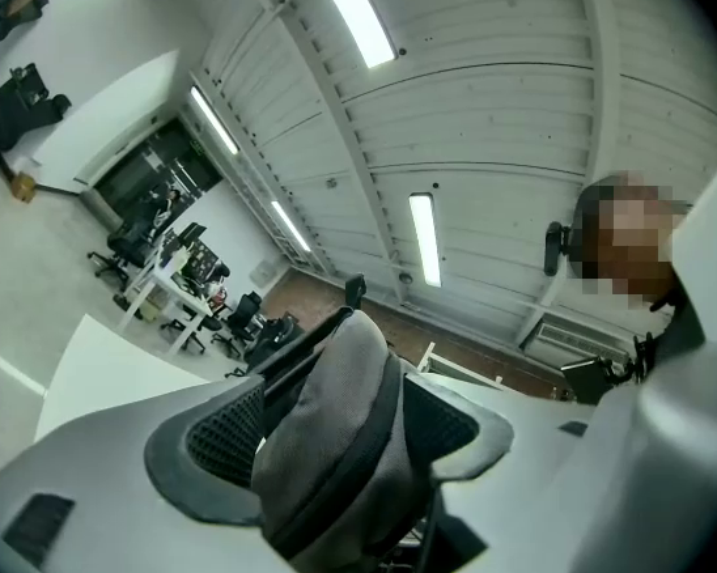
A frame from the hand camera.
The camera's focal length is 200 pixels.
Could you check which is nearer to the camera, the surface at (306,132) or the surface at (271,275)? the surface at (306,132)
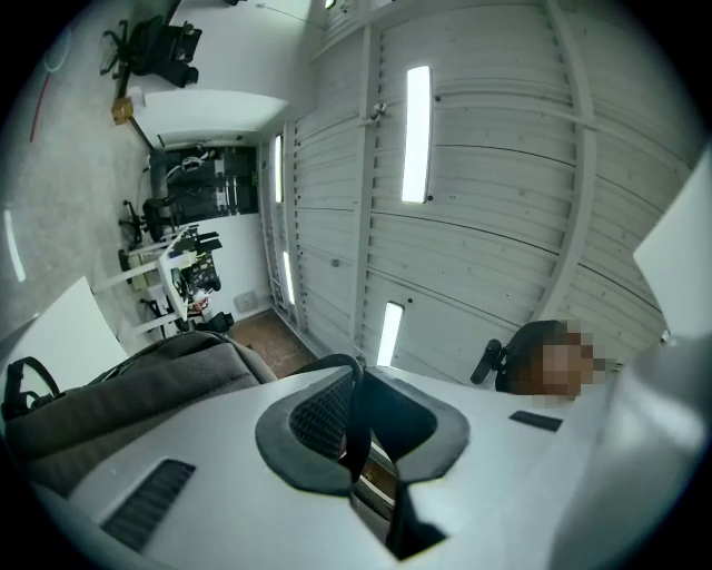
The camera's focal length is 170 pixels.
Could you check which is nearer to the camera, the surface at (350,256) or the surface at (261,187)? the surface at (350,256)
